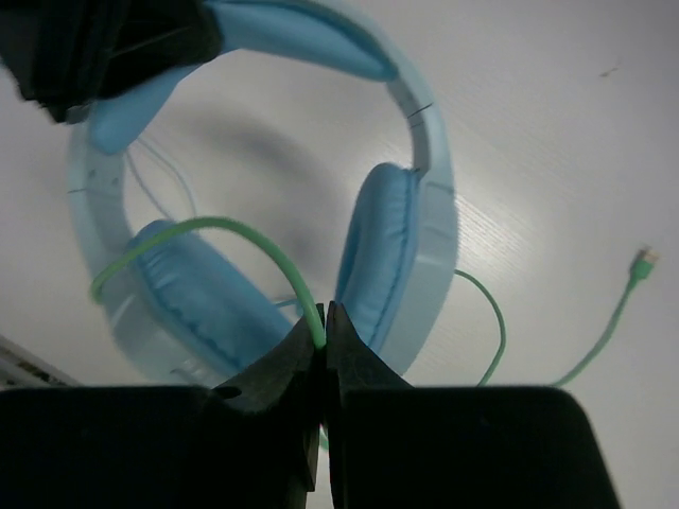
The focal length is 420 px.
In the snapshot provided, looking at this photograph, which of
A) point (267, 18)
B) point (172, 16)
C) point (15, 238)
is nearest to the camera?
point (172, 16)

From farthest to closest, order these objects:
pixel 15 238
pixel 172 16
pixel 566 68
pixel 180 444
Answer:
pixel 566 68 → pixel 15 238 → pixel 172 16 → pixel 180 444

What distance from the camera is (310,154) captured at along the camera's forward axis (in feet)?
1.228

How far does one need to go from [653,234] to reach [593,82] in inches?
6.33

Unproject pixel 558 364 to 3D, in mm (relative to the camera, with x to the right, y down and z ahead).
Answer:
(212, 104, 407)

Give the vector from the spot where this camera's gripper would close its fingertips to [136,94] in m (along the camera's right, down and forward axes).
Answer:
(-0.086, -0.092, 0.035)

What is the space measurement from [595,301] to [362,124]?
284mm

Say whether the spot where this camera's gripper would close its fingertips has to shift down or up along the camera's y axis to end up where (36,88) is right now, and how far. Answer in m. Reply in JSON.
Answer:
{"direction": "up", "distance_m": 0.073}

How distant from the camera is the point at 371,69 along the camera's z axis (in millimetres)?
202

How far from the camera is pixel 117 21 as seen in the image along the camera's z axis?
13.3cm

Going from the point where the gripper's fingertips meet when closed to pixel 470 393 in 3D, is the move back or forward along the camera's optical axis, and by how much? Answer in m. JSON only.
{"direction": "back", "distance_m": 0.116}

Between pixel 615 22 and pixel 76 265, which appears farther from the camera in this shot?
pixel 615 22

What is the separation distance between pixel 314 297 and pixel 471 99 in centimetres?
23.4

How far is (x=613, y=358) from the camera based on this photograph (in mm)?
412

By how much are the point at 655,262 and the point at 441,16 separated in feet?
1.038

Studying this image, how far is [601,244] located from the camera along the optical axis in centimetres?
40.5

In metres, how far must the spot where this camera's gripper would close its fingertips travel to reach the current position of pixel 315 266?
0.231

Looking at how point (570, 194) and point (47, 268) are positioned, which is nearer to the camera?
point (47, 268)

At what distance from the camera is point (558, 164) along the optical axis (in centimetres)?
39.8

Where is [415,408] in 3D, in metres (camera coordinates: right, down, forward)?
(0.006, 0.012, 0.032)

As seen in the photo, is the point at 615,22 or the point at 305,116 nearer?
the point at 305,116

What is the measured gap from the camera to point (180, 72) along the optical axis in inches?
7.79

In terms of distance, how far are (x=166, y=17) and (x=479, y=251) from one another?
316 mm

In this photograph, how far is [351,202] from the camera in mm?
380

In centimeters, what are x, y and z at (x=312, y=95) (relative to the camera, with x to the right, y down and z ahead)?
(-2.6, -14.4, 37.2)

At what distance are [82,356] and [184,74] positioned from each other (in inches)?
11.11

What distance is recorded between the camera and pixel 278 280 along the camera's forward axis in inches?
14.84
